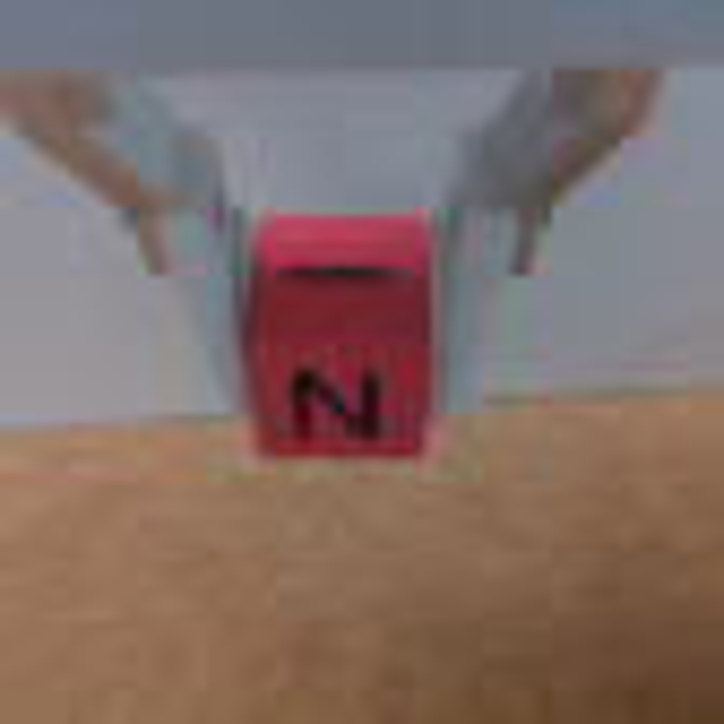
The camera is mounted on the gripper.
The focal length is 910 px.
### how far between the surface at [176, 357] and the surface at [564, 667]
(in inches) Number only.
7.6

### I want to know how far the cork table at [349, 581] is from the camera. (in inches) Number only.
14.1

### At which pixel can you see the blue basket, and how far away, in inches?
no blue basket in view

